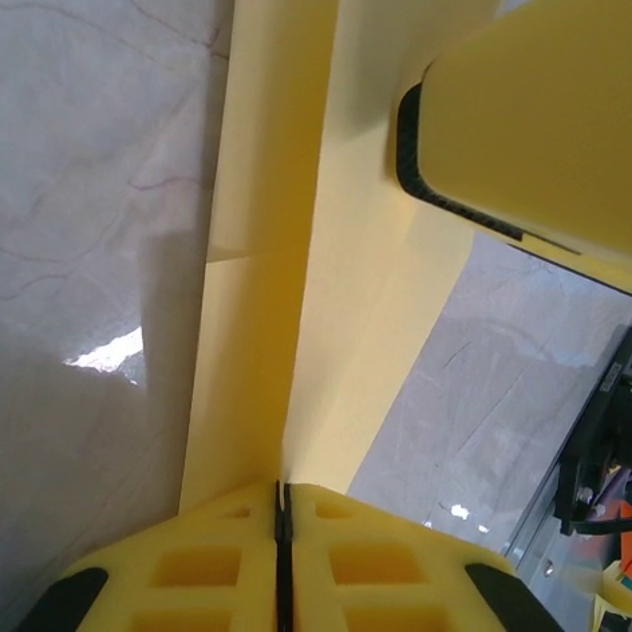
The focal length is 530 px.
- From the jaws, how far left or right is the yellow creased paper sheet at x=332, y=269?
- Right 0.4 inches
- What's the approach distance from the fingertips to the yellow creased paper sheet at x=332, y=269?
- 0.8 inches
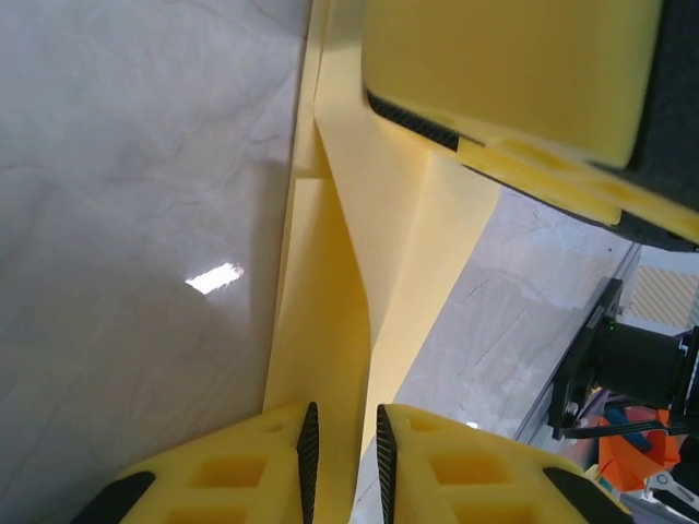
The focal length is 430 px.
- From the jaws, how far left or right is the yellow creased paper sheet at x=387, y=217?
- Right 0.4 inches
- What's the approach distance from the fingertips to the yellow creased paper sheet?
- 1.1 inches
